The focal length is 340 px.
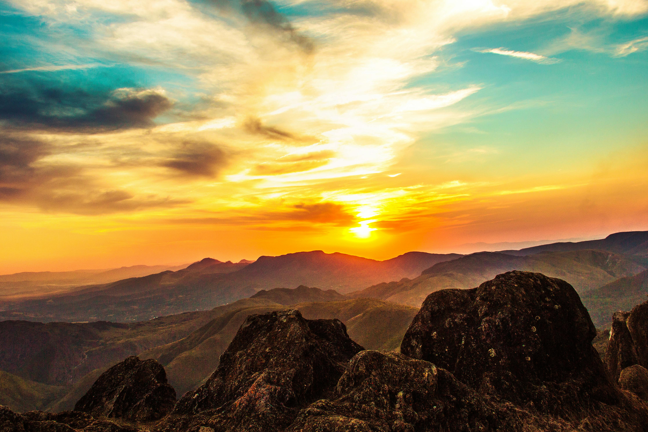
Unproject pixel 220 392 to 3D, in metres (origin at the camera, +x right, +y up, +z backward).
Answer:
(-6.39, -11.05, -21.16)

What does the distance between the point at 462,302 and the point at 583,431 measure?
925 centimetres

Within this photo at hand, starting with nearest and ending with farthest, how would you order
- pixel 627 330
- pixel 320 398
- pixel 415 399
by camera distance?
pixel 415 399
pixel 320 398
pixel 627 330

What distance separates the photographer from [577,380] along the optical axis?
1990 centimetres

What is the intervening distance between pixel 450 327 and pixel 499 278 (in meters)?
5.10

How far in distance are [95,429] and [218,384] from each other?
7069mm

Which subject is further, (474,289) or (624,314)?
(624,314)

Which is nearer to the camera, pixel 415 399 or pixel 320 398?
pixel 415 399

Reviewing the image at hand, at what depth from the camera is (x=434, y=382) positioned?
17.3m

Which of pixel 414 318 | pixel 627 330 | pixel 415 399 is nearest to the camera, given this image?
pixel 415 399

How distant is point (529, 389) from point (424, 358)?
6.04 meters

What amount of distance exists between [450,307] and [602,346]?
68.8 meters

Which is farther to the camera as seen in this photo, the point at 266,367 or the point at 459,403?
the point at 266,367

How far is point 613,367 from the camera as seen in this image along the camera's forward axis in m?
30.8

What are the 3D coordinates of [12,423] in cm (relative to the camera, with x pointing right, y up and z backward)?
(-1177, -792, -1306)

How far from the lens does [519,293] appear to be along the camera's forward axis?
2267 cm

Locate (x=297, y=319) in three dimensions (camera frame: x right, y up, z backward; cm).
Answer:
(-192, -766, -2478)

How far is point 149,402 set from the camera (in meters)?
22.7

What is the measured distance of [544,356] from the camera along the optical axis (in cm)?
2052

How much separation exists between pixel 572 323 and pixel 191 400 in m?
24.9

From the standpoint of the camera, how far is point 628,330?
30362mm

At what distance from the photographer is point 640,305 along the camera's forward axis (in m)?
29.7

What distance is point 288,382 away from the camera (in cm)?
1963
